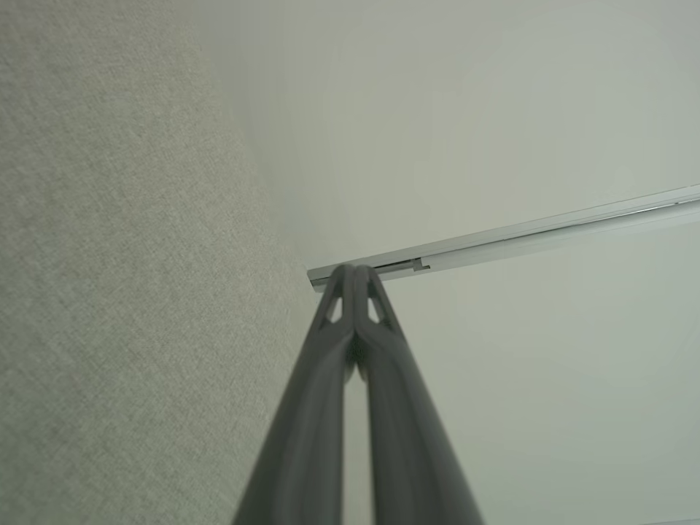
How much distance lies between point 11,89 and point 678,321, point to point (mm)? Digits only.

1078

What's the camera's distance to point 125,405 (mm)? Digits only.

174

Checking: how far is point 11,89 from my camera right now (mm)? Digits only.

153

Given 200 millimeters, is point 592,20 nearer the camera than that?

no

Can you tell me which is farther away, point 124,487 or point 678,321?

point 678,321

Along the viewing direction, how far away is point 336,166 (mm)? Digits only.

689

